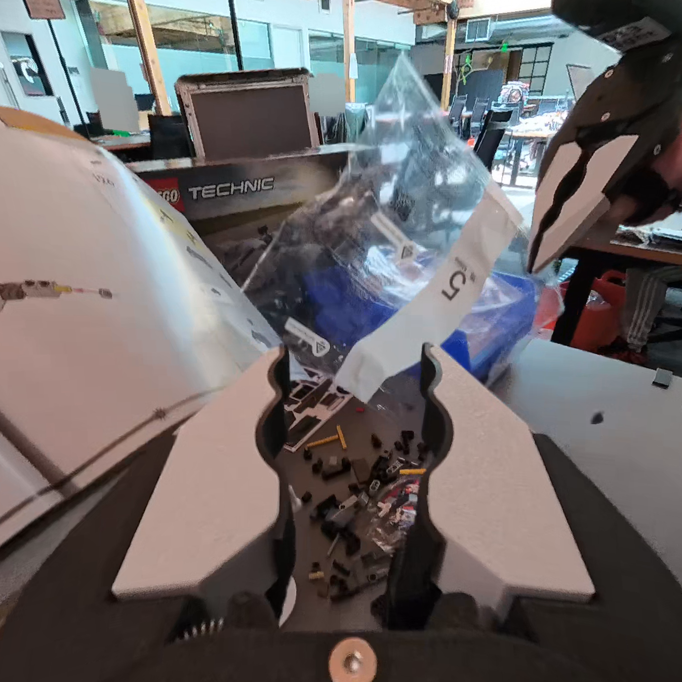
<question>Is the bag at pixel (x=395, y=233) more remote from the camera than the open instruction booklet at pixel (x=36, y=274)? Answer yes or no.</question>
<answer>Yes</answer>
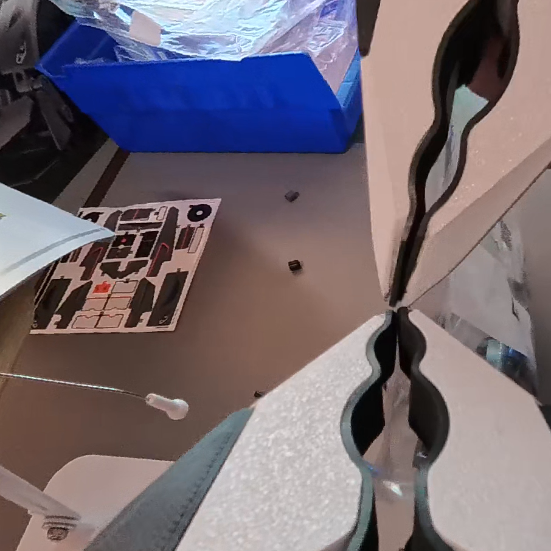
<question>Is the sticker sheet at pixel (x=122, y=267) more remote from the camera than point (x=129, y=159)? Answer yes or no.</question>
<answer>No</answer>
